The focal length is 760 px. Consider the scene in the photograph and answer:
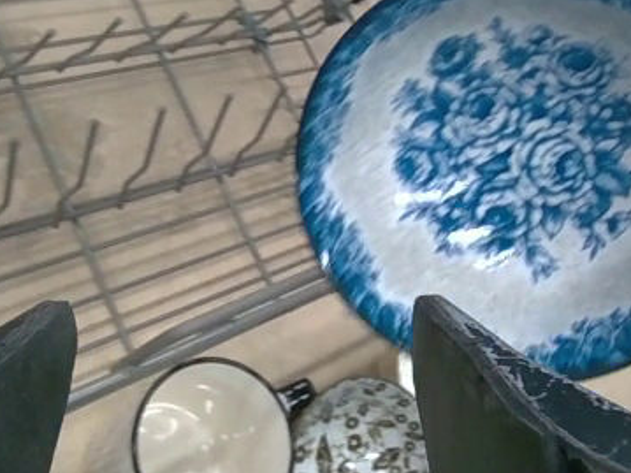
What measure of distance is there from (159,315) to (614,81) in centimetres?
34.6

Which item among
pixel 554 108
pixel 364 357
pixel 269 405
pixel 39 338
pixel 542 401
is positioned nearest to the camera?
pixel 542 401

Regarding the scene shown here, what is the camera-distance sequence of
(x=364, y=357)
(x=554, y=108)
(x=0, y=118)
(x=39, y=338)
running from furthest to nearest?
(x=364, y=357)
(x=0, y=118)
(x=554, y=108)
(x=39, y=338)

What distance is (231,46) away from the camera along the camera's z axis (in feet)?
2.016

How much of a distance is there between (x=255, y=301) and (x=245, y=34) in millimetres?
230

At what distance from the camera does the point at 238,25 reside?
0.625 meters

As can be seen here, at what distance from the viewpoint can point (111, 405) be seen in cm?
45.8

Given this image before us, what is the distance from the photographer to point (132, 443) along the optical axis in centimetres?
36.6

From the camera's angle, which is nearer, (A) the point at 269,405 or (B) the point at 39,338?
(B) the point at 39,338

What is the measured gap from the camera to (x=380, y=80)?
0.213 m

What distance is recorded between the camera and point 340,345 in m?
0.562

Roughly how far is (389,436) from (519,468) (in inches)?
16.29

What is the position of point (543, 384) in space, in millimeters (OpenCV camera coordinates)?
(30, 19, 101)

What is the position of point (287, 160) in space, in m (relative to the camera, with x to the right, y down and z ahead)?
(-0.023, -0.061, 0.601)

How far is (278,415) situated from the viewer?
16.17 inches

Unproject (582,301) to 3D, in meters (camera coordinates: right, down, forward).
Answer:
(0.075, 0.018, 0.218)

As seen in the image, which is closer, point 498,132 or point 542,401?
point 542,401

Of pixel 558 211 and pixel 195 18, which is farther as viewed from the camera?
pixel 195 18

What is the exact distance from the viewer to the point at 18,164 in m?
0.485

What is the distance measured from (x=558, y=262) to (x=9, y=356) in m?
0.161

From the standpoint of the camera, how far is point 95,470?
0.416 m

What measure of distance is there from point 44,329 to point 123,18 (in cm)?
49.2

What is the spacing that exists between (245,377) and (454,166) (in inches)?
8.76
